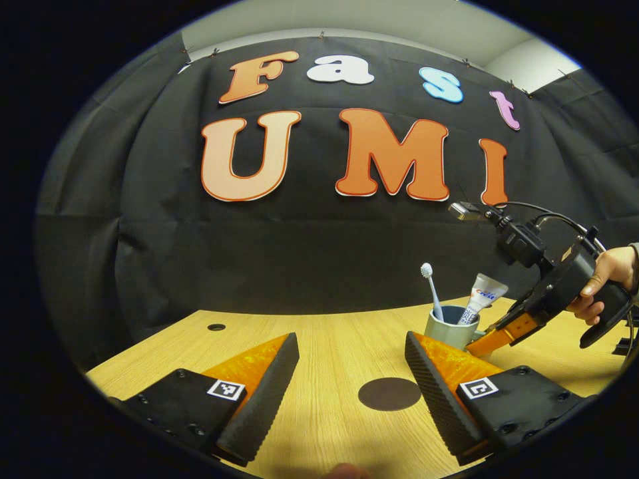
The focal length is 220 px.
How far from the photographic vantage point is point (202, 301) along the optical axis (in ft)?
2.114

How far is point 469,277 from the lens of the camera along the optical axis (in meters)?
0.678

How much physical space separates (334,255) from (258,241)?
0.234 m

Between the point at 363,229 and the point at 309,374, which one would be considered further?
the point at 363,229

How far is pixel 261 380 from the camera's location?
0.261ft

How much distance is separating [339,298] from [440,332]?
397 mm

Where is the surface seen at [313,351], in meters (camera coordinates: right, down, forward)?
(-0.024, 0.302, 0.445)

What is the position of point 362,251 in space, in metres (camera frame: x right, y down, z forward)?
(0.131, 0.043, 0.643)

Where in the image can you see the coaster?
(389, 394)

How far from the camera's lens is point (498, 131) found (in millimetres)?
589

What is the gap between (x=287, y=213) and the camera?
61.4cm

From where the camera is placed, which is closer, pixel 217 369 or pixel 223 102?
pixel 217 369

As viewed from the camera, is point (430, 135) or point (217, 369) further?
point (430, 135)

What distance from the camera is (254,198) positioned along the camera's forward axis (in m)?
0.602

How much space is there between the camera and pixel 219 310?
65.4cm

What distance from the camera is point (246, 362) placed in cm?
9.8

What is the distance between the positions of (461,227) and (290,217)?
59.6 cm

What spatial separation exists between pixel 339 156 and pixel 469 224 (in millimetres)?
545
